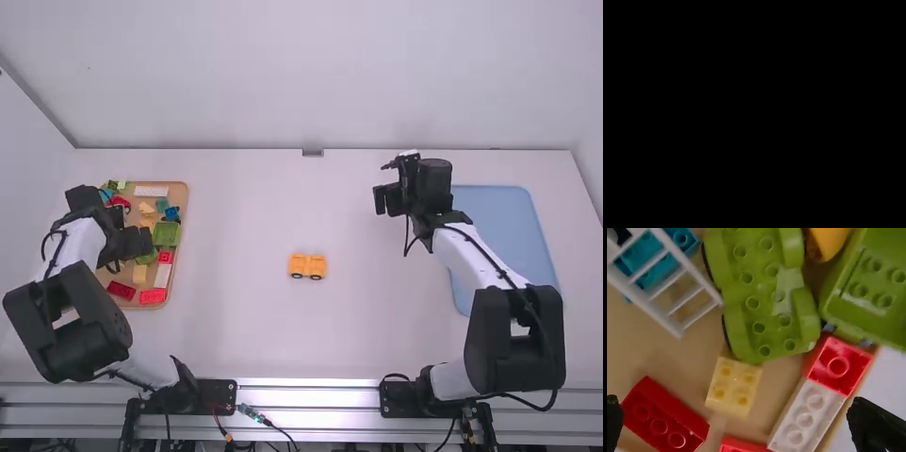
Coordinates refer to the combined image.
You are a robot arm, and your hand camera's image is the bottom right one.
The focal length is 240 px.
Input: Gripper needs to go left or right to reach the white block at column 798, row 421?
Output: Right
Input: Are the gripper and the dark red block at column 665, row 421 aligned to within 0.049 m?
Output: No
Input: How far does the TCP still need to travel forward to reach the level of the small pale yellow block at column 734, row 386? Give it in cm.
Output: Approx. 6.1 cm
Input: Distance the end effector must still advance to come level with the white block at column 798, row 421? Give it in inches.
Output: Approx. 2.2 in
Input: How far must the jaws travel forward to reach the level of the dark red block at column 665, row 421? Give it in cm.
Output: Approx. 5.3 cm
